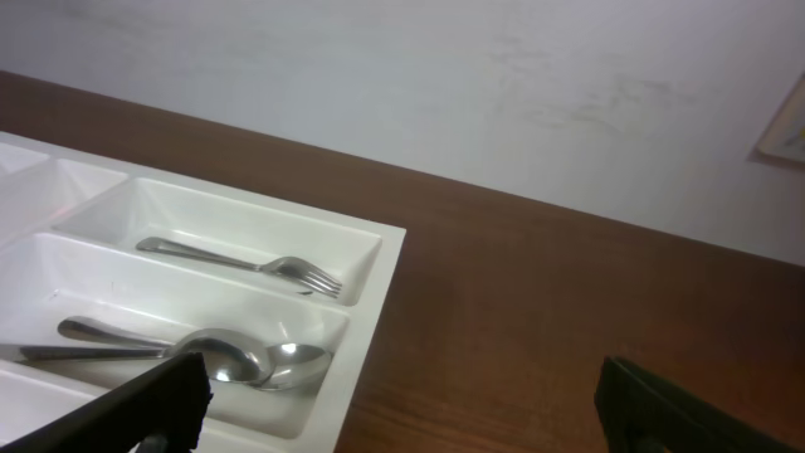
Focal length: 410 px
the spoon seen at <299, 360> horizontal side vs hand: left
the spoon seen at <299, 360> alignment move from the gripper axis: left: 7.1 centimeters, then down: 13.5 centimeters
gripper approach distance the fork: 24.4 centimeters
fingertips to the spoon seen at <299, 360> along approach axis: 14.9 centimeters
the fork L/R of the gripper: left
